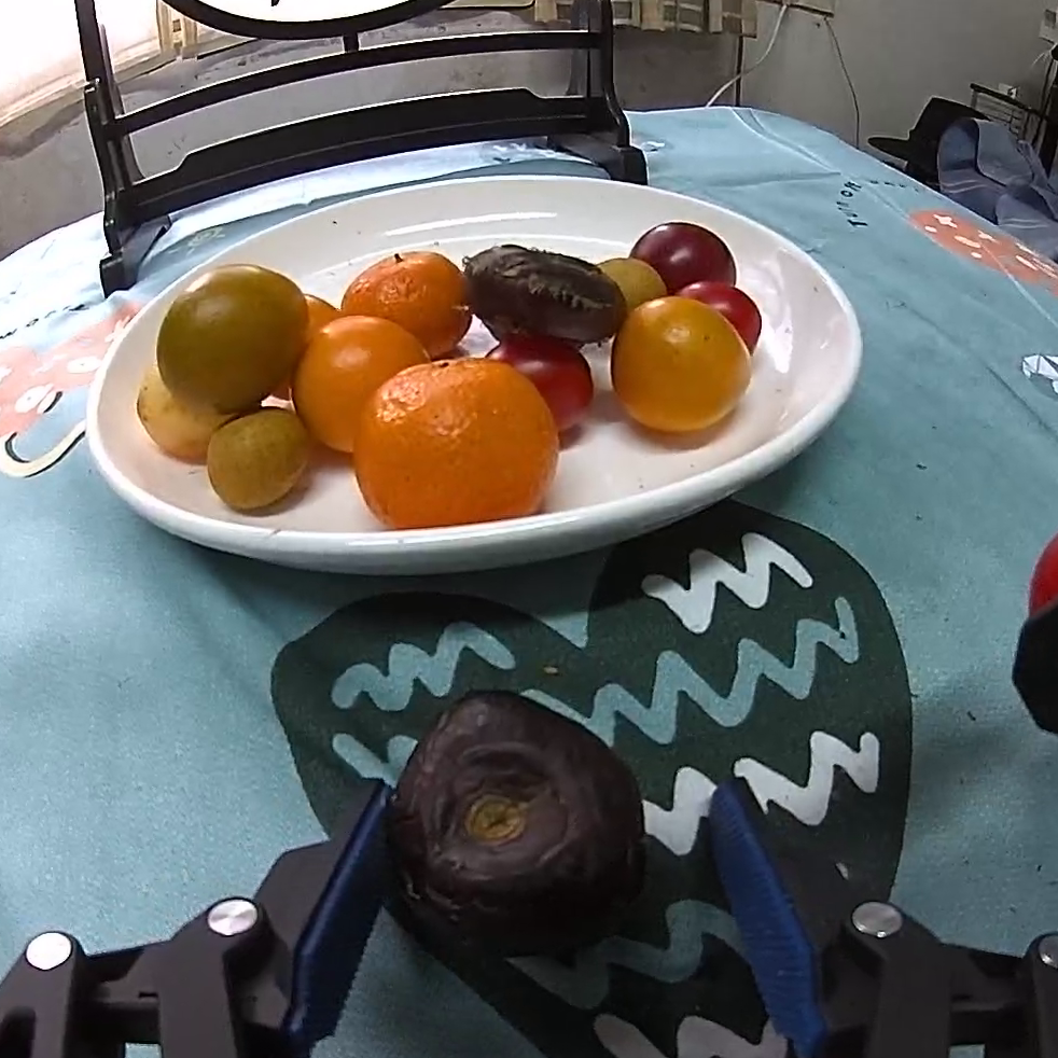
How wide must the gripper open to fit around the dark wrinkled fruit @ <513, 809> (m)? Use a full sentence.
The true width of the dark wrinkled fruit @ <513, 809> is 0.044 m.

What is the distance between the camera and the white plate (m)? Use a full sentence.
The distance between the camera and the white plate comes out to 0.273 m.

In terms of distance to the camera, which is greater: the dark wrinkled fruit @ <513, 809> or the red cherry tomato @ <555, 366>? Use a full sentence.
Of the dark wrinkled fruit @ <513, 809> and the red cherry tomato @ <555, 366>, the one sitting further away is the red cherry tomato.

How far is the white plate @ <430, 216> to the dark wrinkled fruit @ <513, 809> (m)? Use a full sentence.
In the real scene, the white plate @ <430, 216> and the dark wrinkled fruit @ <513, 809> are separated by 0.288 m, point to point.

